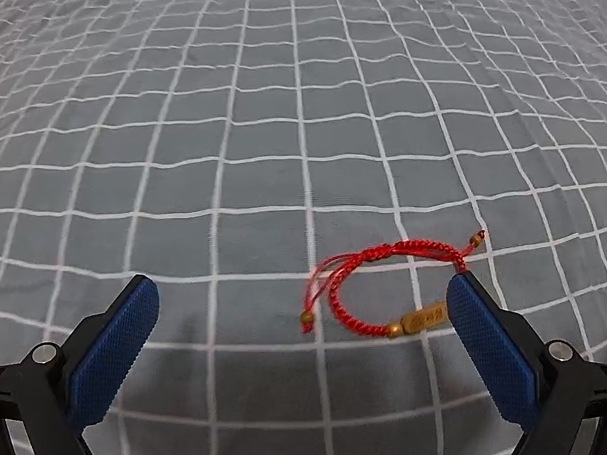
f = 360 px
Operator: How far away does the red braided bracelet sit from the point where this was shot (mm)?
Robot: 165
